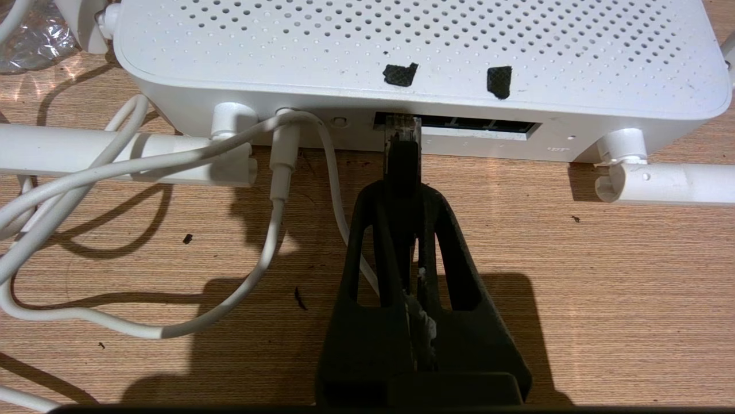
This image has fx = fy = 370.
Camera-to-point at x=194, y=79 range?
about 11 cm
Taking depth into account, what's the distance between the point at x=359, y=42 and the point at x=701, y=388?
about 16 cm
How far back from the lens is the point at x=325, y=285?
about 12 cm
